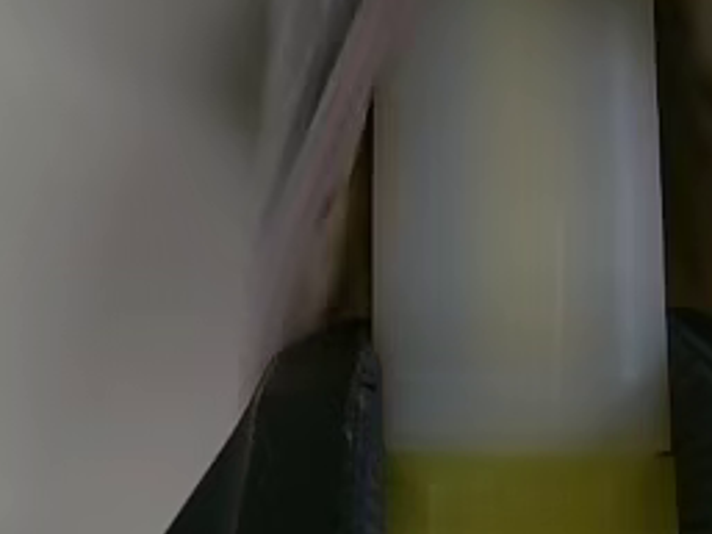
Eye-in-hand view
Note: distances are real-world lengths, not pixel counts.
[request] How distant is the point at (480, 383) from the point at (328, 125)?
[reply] 0.9 inches
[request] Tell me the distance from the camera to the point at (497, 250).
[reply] 3.4 inches
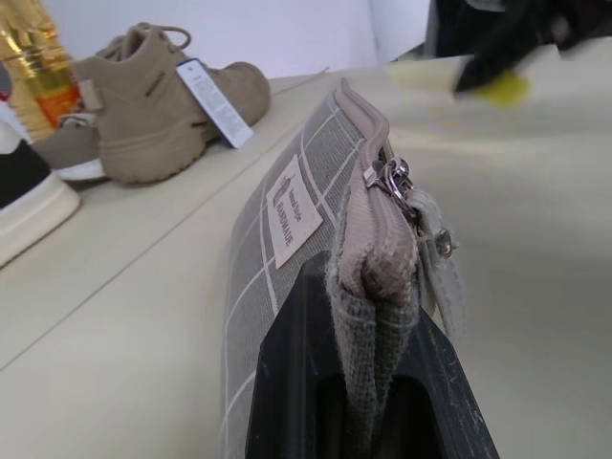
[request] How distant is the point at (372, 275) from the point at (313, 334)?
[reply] 0.6 inches
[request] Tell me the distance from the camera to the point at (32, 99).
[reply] 17.4 inches
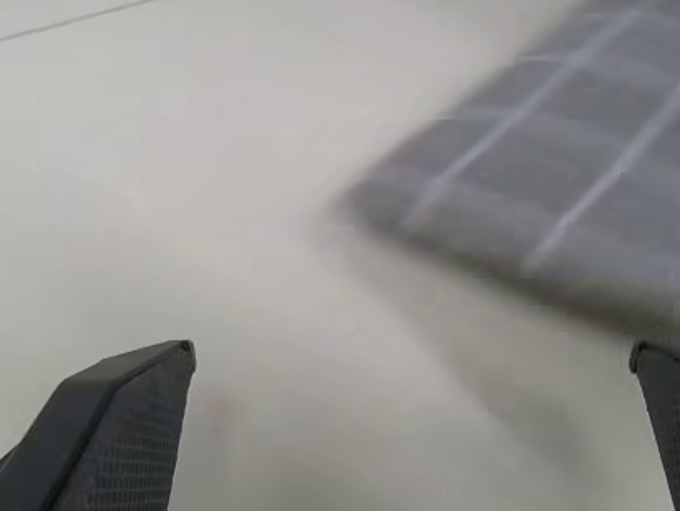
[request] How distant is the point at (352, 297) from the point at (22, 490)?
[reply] 4.0 inches
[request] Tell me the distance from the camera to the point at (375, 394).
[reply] 5.3 inches
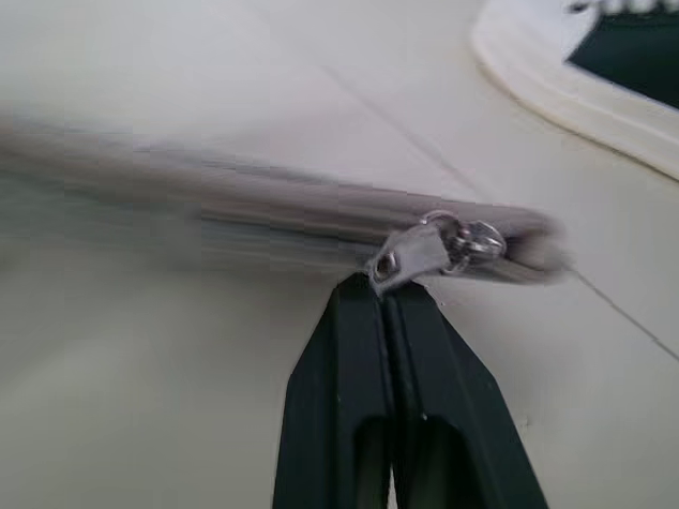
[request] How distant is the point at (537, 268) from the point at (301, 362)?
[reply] 2.2 inches
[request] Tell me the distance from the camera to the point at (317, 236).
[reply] 3.3 inches
